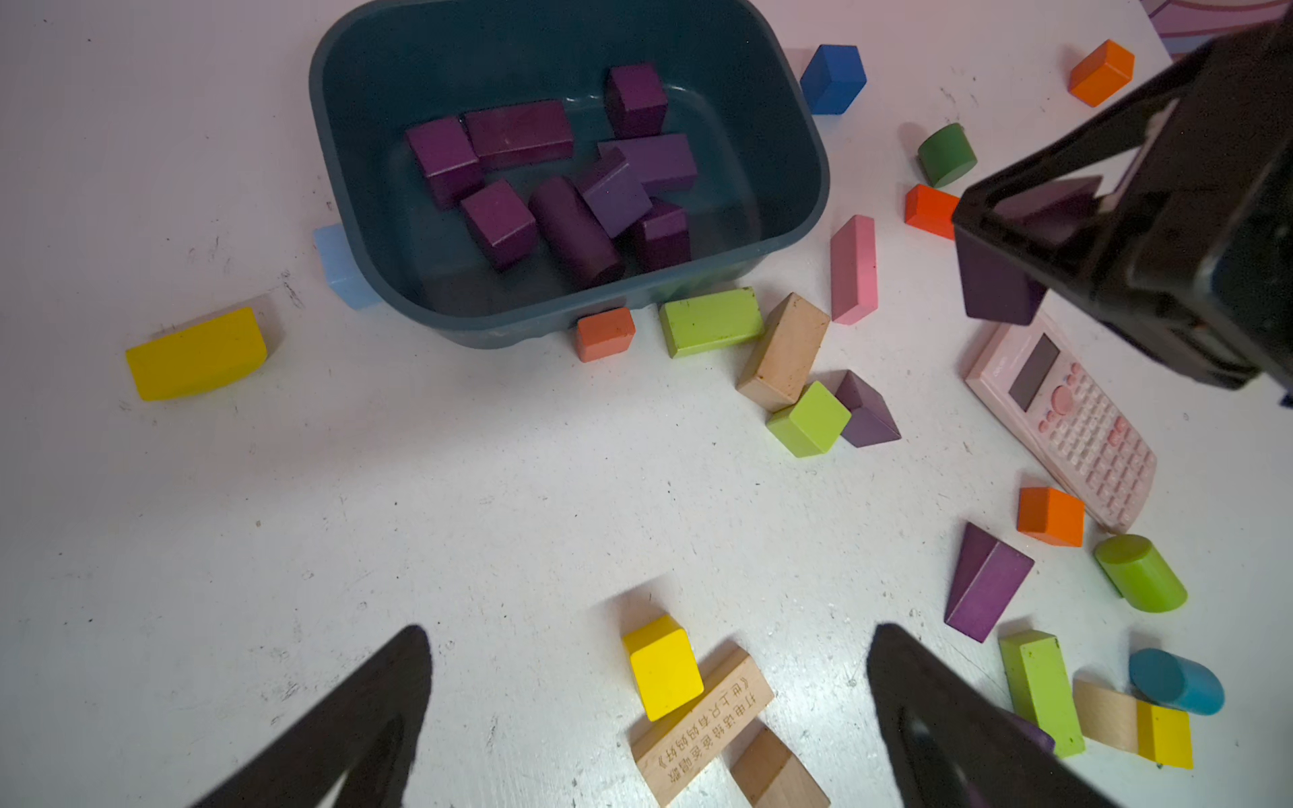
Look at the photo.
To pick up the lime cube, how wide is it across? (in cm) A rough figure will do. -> 4 centimetres.
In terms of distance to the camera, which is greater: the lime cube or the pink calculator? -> The pink calculator.
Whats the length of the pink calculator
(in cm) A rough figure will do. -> 15 centimetres.
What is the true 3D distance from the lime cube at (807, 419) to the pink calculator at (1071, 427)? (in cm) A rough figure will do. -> 21 centimetres.
